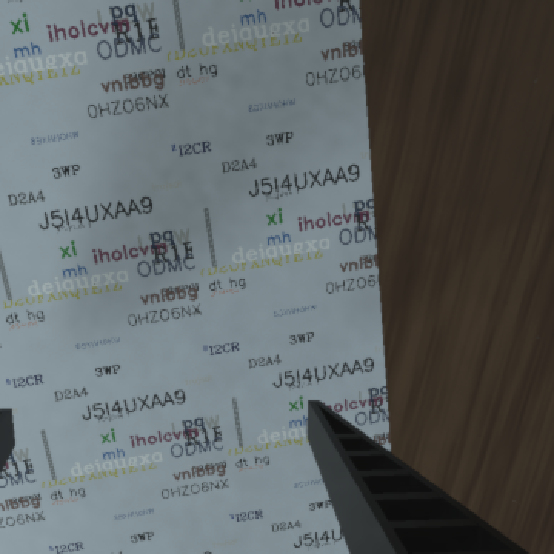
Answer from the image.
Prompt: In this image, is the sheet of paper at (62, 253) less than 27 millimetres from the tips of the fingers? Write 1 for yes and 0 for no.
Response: 0

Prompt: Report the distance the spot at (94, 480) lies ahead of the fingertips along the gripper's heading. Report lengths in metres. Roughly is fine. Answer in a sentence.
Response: The approach-axis offset between the TCP and the spot at (94, 480) is 0.03 metres.

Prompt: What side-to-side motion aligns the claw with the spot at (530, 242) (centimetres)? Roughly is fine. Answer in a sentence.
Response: The TCP must translate sideways to align with the spot at (530, 242), by 13 centimetres right.

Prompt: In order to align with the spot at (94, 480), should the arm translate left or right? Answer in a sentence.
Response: Horizontally, the spot at (94, 480) is offset from the gripper to the left.

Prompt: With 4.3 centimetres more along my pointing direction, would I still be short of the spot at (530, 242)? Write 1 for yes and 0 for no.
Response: 0

